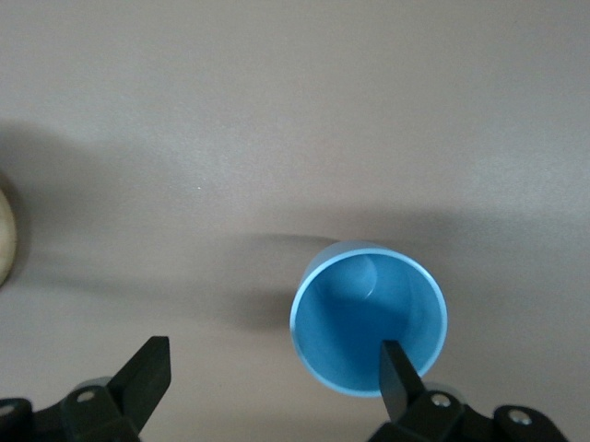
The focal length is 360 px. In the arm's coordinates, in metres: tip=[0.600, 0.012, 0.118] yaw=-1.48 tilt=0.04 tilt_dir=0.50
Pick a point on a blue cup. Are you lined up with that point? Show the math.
Blue cup: pixel (363, 295)
Going straight down, the gripper lands at: (288, 294)
Error right in the image ≈ 0.060 m
Error up in the image ≈ -0.001 m
Image right, in the arm's axes = (cos(yaw), sin(yaw)) = (cos(-1.48), sin(-1.48)) = (0.091, -0.996)
Image up, in the arm's axes = (-sin(yaw), cos(yaw)) = (0.996, 0.091)
Move = error right · image right + error up · image up = 0.060 · (0.091, -0.996) + (-0.001) · (0.996, 0.091) = (0.004, -0.060) m
Target = tip + move = (0.600, 0.012) + (0.004, -0.060) = (0.604, -0.048) m
Length of the move = √(0.004² + (-0.060)²) = 0.060 m
Lined up (within 0.02 m)? 0.060 ≥ 0.02, so no
